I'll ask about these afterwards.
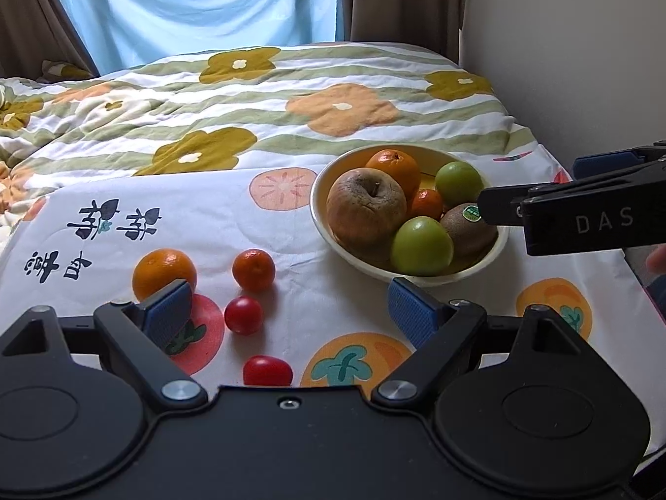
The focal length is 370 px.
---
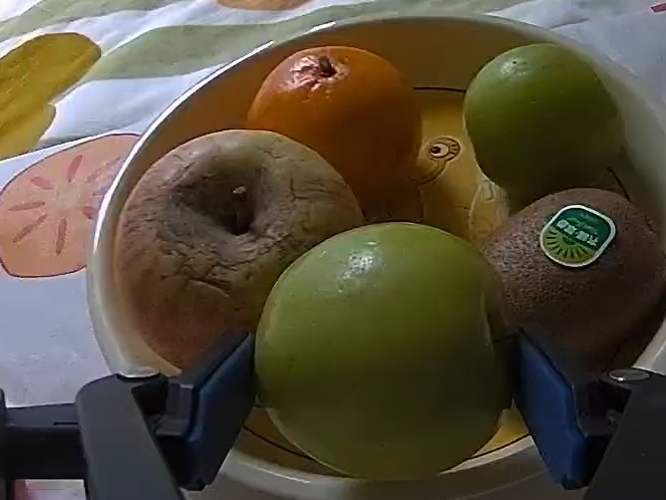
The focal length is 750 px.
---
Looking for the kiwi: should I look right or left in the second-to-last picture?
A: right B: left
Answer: A
